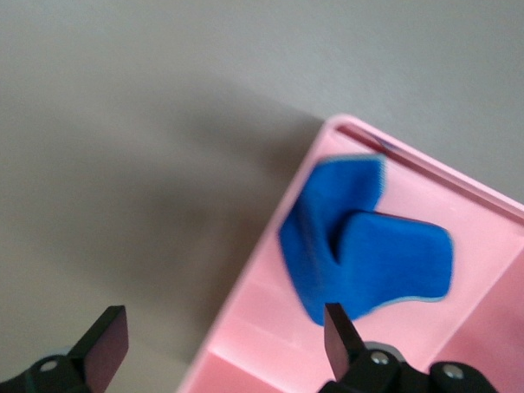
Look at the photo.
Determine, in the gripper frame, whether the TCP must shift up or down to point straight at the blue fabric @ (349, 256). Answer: Move down.
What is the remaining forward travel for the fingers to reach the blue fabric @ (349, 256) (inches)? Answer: Around 5.4 in to go.
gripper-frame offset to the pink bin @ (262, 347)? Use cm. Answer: Move 2.9 cm right, 15.4 cm down and 20.9 cm forward.
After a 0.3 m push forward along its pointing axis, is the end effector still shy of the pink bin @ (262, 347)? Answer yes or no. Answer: No.
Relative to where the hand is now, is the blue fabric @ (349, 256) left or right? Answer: The answer is right.
